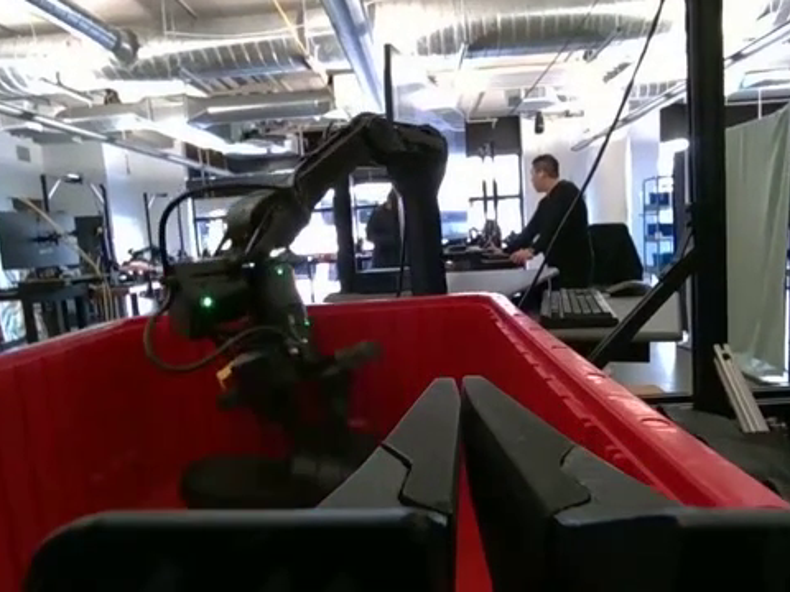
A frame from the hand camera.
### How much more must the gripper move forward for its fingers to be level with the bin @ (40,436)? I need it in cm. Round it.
26

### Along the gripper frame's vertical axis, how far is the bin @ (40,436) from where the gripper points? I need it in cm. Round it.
19 down

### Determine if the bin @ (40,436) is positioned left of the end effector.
Yep.

